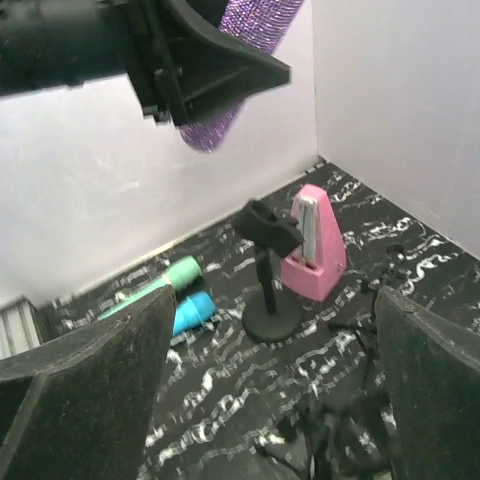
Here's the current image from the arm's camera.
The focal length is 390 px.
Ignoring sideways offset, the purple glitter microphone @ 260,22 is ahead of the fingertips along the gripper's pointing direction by 194 millimetres.
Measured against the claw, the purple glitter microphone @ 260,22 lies left.
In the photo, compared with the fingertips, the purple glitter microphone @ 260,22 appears higher.
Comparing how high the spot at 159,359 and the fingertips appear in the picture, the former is lower.
